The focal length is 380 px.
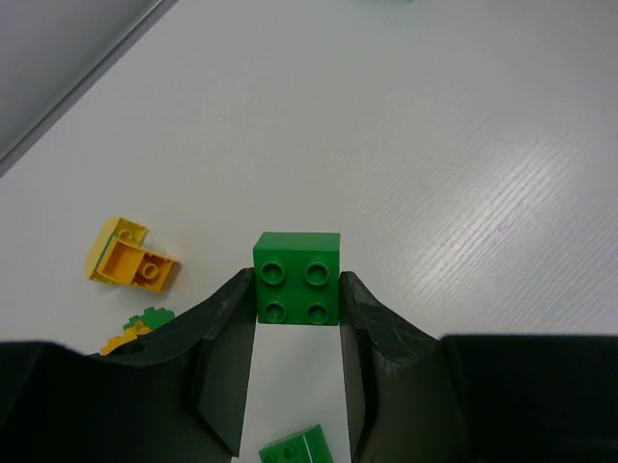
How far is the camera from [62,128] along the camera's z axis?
0.436m

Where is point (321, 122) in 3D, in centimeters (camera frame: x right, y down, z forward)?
(0.9, -10.8, 35.7)

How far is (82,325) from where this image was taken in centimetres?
36.9

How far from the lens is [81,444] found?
4.2 centimetres

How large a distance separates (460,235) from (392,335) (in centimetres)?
24.5

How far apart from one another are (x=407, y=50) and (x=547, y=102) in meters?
0.131

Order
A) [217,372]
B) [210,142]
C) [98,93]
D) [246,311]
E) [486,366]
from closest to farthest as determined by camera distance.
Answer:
1. [486,366]
2. [217,372]
3. [246,311]
4. [210,142]
5. [98,93]

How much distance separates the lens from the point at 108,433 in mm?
48

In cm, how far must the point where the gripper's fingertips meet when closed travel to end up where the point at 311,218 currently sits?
19.1

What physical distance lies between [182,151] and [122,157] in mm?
73

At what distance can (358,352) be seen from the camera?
0.078m

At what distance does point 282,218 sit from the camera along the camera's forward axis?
0.344 meters

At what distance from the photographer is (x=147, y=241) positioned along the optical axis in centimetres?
37.3

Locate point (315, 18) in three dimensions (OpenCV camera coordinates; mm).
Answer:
(4, -224, 386)

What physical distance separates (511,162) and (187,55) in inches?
13.76

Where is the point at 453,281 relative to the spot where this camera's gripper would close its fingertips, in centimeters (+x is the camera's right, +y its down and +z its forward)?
(11.8, 1.9, 14.7)

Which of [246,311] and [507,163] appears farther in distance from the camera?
[507,163]

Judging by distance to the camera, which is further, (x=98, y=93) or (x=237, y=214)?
(x=98, y=93)

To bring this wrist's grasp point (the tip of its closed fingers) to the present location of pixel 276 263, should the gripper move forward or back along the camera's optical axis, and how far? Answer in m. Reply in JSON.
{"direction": "back", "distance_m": 0.019}

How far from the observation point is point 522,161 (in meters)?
0.305

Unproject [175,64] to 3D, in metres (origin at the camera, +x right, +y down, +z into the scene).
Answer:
(-0.152, -0.192, 0.417)

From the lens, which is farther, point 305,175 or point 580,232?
point 305,175

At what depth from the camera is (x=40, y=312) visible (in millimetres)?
385

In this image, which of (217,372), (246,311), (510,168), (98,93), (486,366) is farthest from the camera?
(98,93)

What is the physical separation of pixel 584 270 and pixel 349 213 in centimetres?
18.4

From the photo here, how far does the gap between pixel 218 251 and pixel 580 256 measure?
11.70 inches

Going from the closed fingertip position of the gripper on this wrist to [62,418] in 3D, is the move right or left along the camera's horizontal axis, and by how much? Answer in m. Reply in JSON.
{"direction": "left", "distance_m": 0.020}
